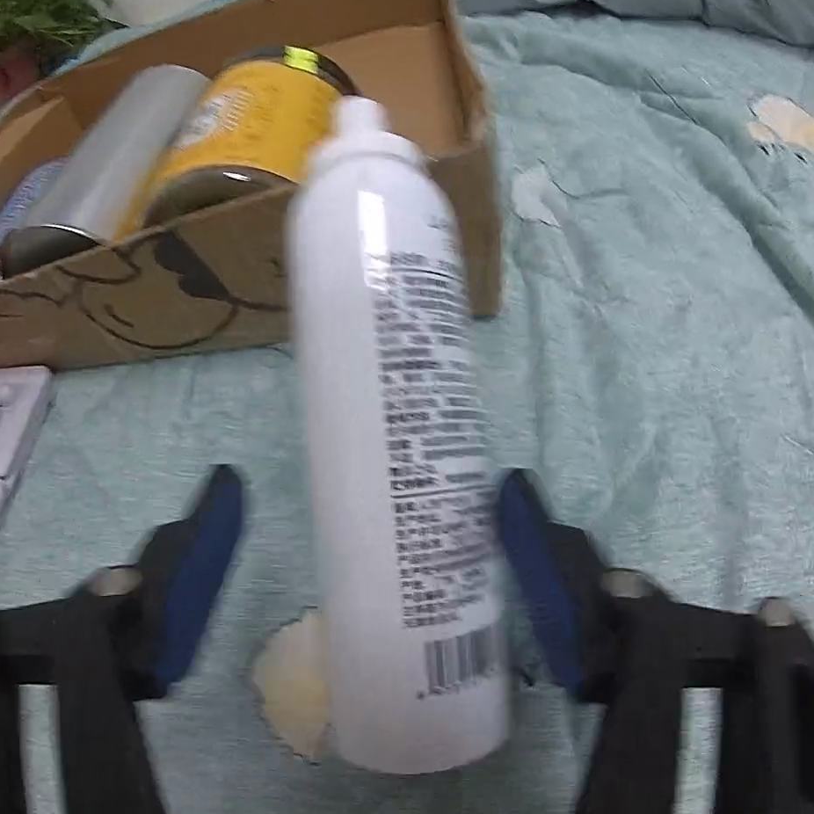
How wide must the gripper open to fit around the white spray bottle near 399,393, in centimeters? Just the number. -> 4.0
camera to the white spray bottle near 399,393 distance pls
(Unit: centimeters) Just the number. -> 11.1
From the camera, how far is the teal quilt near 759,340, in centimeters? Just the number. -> 16.9
